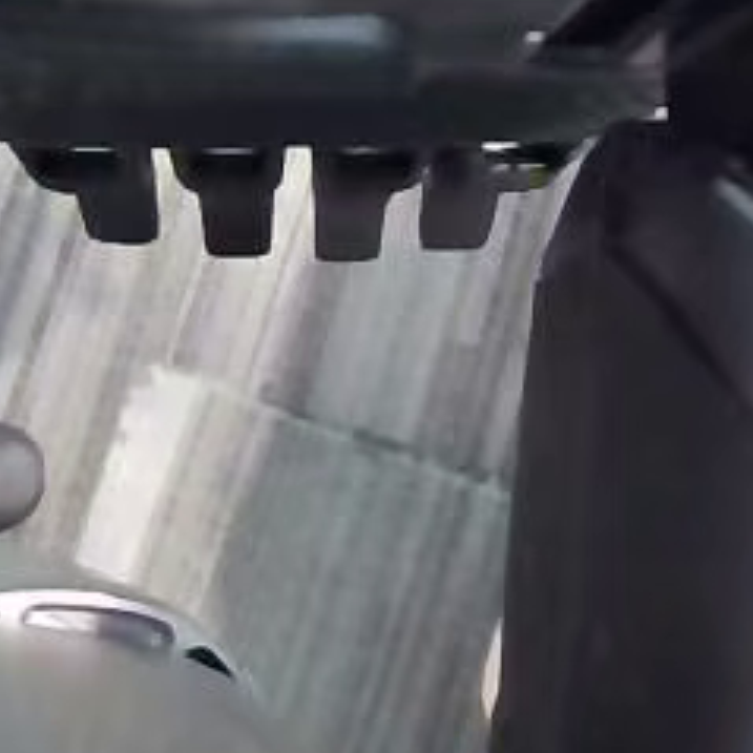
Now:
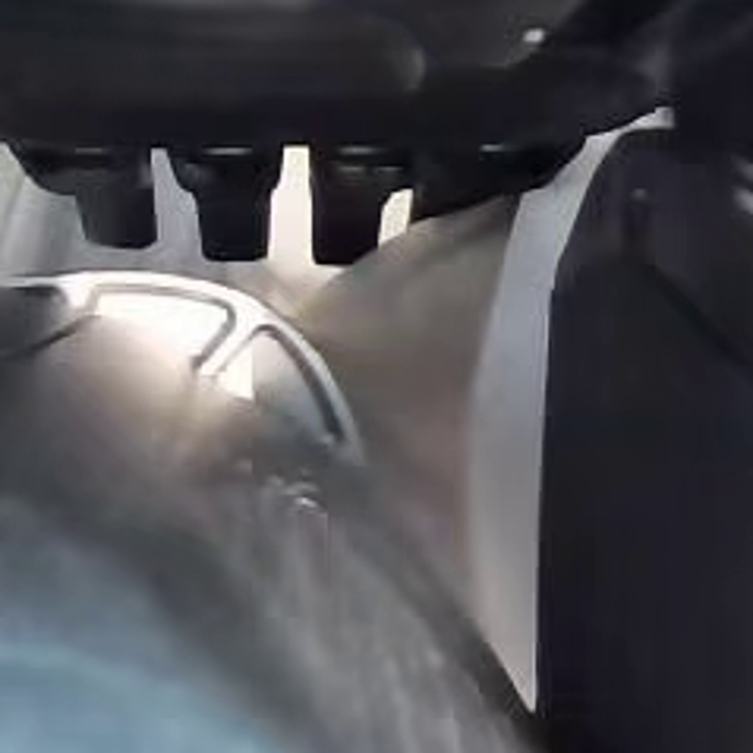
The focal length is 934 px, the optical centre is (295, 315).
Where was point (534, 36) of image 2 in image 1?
on the gripper
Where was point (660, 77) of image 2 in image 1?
on the gripper
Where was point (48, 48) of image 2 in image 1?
on the gripper
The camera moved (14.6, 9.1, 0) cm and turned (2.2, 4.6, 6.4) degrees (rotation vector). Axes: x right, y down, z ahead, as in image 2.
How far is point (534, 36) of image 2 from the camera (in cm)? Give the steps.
Same point in image 1: it moves with the camera, so can't triangulate
Depth by eye: about 5.9 cm
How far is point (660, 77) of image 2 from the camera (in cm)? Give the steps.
Same point in image 1: it moves with the camera, so can't triangulate
Depth by eye: about 6.2 cm
